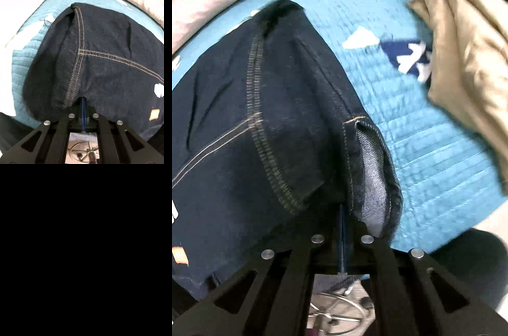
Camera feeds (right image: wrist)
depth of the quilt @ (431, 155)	9.5 centimeters
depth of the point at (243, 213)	10.0 centimeters
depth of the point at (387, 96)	9.8 centimeters
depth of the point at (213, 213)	9.9 centimeters
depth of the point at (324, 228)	8.5 centimeters
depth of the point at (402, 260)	6.3 centimeters
